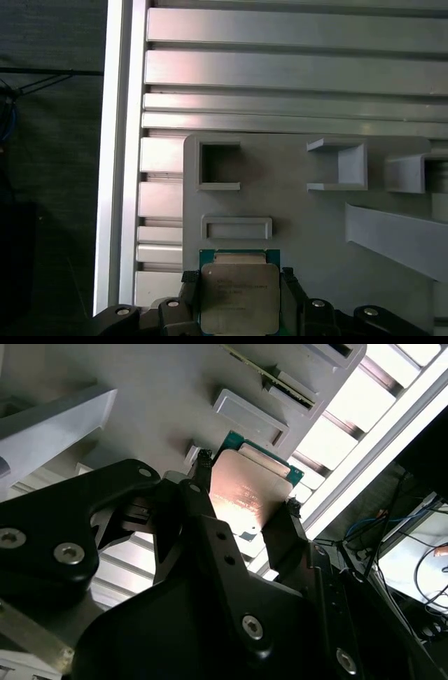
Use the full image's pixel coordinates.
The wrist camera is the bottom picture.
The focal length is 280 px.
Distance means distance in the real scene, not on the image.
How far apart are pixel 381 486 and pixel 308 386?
1.186 m

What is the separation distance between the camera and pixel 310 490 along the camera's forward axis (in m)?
0.255

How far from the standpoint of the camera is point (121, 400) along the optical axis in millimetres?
208

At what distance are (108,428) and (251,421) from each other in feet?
0.369

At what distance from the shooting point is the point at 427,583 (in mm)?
1320

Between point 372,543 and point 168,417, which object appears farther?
point 372,543

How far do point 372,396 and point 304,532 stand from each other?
0.476 ft

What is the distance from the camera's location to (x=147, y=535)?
0.286 meters

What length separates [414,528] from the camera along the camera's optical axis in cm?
114.2

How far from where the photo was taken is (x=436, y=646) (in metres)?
1.625

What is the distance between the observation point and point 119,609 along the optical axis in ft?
0.202

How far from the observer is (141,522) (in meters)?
0.106

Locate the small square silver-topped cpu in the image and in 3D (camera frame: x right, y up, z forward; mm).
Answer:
[248, 501], at (14, 5, 147)

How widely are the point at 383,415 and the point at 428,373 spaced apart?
38 mm

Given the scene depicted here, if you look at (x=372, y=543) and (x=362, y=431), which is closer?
(x=362, y=431)

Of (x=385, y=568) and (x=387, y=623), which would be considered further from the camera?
(x=385, y=568)

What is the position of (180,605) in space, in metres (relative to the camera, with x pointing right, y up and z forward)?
(-0.010, -0.023, 0.068)

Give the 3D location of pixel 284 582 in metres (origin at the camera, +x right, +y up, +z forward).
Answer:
(0.026, -0.031, 0.119)
